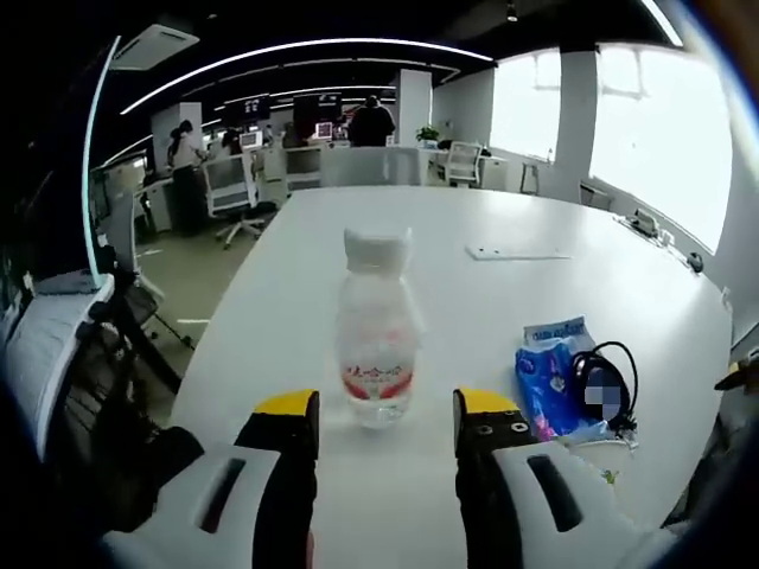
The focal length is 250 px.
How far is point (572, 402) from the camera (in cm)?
17.8
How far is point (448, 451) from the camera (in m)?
0.174
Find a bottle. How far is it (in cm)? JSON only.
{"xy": [377, 323], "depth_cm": 12.4}
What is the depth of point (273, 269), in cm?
40.7
